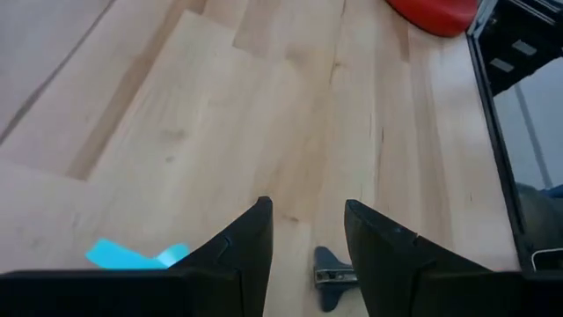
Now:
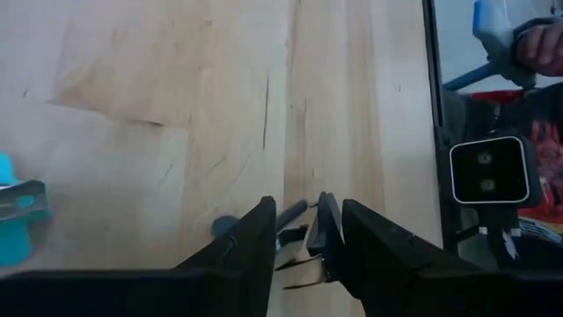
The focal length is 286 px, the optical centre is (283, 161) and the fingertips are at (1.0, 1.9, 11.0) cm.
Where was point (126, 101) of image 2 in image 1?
[283, 203]
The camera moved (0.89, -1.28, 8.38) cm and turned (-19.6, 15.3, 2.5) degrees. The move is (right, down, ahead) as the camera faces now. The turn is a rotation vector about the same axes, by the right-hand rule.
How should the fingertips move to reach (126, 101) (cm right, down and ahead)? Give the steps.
Match in image 1: (283, 203)
Lens distortion: small
With the camera's turn undone = (283, 203) rotated by (19.6, -15.3, -2.5) degrees = (203, 105)
Disparity in x = 203 - 126 = 77 px
Pixels from centre = 203 - 283 = -80 px
Depth = (focal length * move right - pixels from centre * move ahead) / disparity = (286 * 0.89 - (-80) * 8.38) / 77 = (254.54 - (-670.4)) / 77 = 924.94 / 77 = 12.0 cm
Right of the camera = (x - centre x) * depth / focal length = (126 - 283) * 12.0 / 286 = -6.6 cm
Down from the camera = (y - centre y) * depth / focal length = (101 - 161) * 12.0 / 286 = -2.5 cm
Offset = (right, down, depth) - fingertips = (-6.6, -2.5, 12.0) - (1.0, 1.9, 11.0) = (-7.6, -4.4, 1.0) cm
Between the fingers? no
